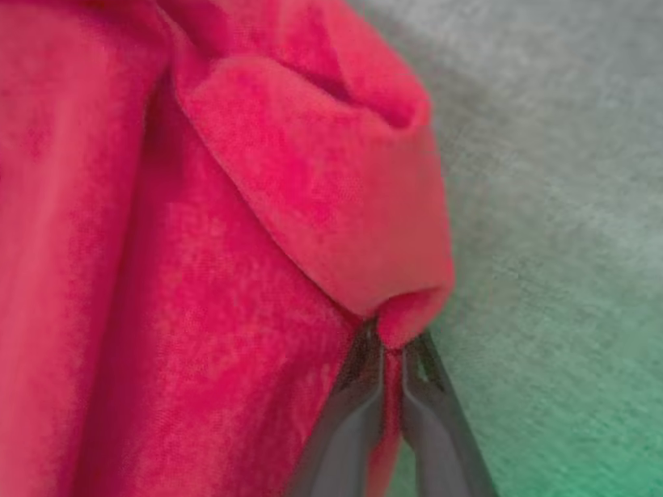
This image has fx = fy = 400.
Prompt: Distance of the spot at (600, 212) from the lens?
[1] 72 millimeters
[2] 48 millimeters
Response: [1] 72 millimeters

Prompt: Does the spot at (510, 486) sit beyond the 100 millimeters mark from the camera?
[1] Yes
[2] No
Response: [2] No

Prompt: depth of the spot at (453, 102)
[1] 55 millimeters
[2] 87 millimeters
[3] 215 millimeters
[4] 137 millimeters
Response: [2] 87 millimeters

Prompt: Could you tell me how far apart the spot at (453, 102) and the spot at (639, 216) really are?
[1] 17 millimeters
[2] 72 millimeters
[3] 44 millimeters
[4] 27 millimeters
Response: [3] 44 millimeters

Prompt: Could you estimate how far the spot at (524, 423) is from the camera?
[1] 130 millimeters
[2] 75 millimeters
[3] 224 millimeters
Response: [2] 75 millimeters

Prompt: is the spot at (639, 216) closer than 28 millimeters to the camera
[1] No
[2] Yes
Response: [1] No

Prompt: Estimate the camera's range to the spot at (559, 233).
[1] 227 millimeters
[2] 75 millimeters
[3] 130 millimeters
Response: [2] 75 millimeters

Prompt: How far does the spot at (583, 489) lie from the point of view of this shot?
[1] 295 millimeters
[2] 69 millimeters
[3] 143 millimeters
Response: [2] 69 millimeters

